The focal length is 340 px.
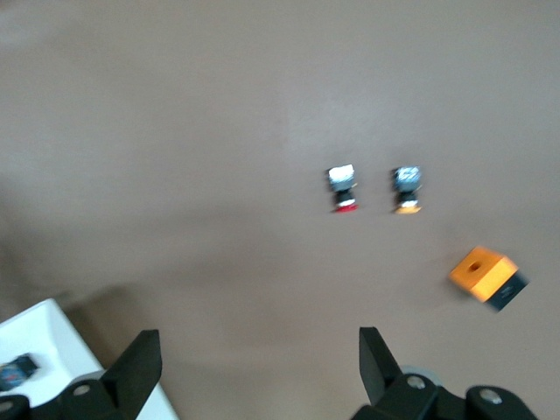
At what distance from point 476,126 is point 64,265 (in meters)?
0.764

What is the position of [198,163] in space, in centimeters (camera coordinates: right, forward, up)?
(-14.4, 57.9, 8.2)

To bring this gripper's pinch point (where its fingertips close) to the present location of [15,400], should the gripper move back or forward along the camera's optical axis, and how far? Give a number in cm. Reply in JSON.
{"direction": "back", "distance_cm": 6.5}

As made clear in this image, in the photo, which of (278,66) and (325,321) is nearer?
(278,66)

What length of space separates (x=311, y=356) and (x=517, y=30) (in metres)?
0.672

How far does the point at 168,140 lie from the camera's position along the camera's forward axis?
1.876ft

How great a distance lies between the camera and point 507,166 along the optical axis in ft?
1.943

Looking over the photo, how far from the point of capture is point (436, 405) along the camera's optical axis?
97mm

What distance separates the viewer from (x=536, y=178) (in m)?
0.597

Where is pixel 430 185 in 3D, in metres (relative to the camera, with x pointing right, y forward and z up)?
(0.262, 0.594, 0.045)

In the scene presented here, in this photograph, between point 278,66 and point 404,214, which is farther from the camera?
point 404,214

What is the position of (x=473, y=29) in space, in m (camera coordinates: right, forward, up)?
(0.318, 0.557, 0.303)

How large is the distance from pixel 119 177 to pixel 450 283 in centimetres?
62.2

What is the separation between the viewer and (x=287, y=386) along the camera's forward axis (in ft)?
2.113

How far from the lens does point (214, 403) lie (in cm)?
64.4

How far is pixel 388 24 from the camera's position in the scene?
552 millimetres

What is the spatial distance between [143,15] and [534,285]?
834 mm

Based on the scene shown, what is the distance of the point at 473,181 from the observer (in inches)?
23.42

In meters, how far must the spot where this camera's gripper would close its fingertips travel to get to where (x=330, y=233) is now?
0.449

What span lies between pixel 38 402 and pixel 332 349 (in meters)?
0.503

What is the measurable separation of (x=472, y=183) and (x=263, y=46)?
0.429 meters

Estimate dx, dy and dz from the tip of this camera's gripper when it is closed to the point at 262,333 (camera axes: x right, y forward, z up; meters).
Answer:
(-0.026, 0.462, -0.167)

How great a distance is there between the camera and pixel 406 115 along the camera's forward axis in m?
0.575

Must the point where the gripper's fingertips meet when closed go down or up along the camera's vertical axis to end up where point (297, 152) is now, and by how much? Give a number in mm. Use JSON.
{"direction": "up", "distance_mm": 160}

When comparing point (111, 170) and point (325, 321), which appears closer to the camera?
point (111, 170)
